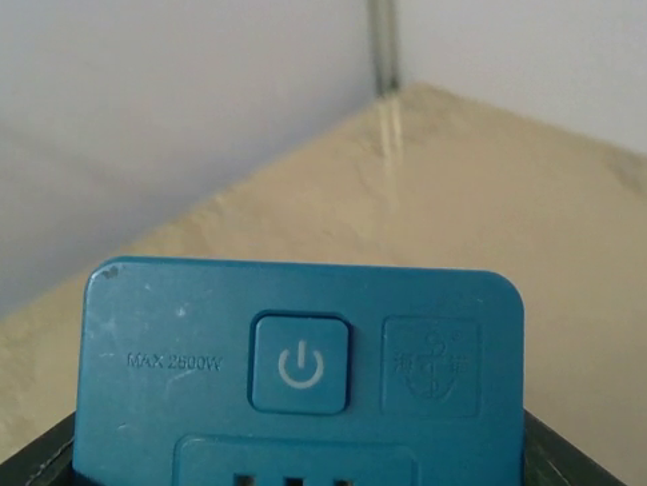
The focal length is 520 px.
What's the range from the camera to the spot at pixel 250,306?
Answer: Measured from the camera, the spot at pixel 250,306 is 0.066 m away.
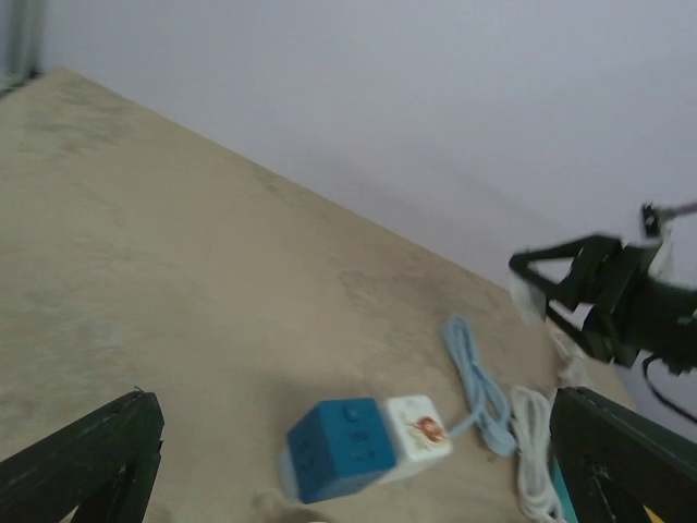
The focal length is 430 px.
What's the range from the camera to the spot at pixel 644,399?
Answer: Measured from the camera, the spot at pixel 644,399 is 0.862 m away.
